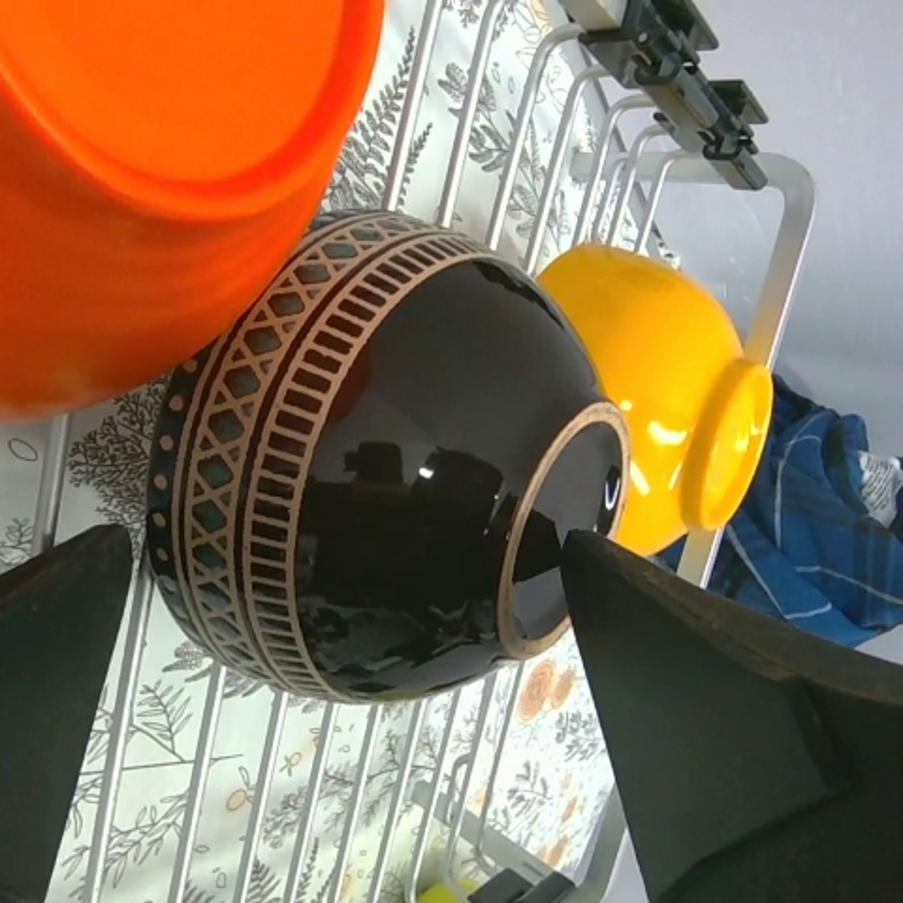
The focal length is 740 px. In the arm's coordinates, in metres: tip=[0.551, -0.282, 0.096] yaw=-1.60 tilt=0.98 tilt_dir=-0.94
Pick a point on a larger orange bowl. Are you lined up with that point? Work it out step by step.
Larger orange bowl: pixel (29, 198)
Where the gripper would land if lowered vertically: (343, 547)
Error right in the picture ≈ -0.067 m
Error up in the picture ≈ 0.067 m
Picture right, in the arm's axes = (cos(yaw), sin(yaw)) = (cos(-1.60), sin(-1.60)) = (-0.029, -1.000)
Picture up, in the arm's axes = (-sin(yaw), cos(yaw)) = (1.000, -0.029)
Move = error right × picture right + error up × picture up = -0.067 × (-0.029, -1.000) + 0.067 × (1.000, -0.029) = (0.069, 0.065) m
New position = tip + move = (0.551, -0.282) + (0.069, 0.065) = (0.620, -0.217) m
Distance to move = √(0.069² + 0.065²) = 0.095 m
Lined up (within 0.02 m)? 0.095 ≥ 0.02, so no
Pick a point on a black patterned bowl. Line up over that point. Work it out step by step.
Black patterned bowl: pixel (379, 459)
Where the gripper would land if lowered vertically: (343, 547)
Error right in the picture ≈ -0.014 m (measured parallel to the ground, though from here the point appears right of the landing spot)
Error up in the picture ≈ 0.027 m
Picture right, in the arm's axes = (cos(yaw), sin(yaw)) = (cos(-1.60), sin(-1.60)) = (-0.029, -1.000)
Picture up, in the arm's axes = (-sin(yaw), cos(yaw)) = (1.000, -0.029)
Move = error right × picture right + error up × picture up = -0.014 × (-0.029, -1.000) + 0.027 × (1.000, -0.029) = (0.027, 0.013) m
New position = tip + move = (0.551, -0.282) + (0.027, 0.013) = (0.578, -0.269) m
Distance to move = √(0.027² + 0.013²) = 0.030 m
Lined up to begin with (within 0.02 m)? 0.030 ≥ 0.02, so no
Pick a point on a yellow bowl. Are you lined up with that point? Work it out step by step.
Yellow bowl: pixel (663, 347)
Where the gripper would land if lowered vertically: (343, 547)
Error right in the picture ≈ 0.110 m
Error up in the picture ≈ 0.028 m
Picture right, in the arm's axes = (cos(yaw), sin(yaw)) = (cos(-1.60), sin(-1.60)) = (-0.029, -1.000)
Picture up, in the arm's axes = (-sin(yaw), cos(yaw)) = (1.000, -0.029)
Move = error right × picture right + error up × picture up = 0.110 × (-0.029, -1.000) + 0.028 × (1.000, -0.029) = (0.025, -0.111) m
New position = tip + move = (0.551, -0.282) + (0.025, -0.111) = (0.576, -0.393) m
Distance to move = √(0.025² + (-0.111)²) = 0.114 m
Lined up (within 0.02 m)? 0.114 ≥ 0.02, so no
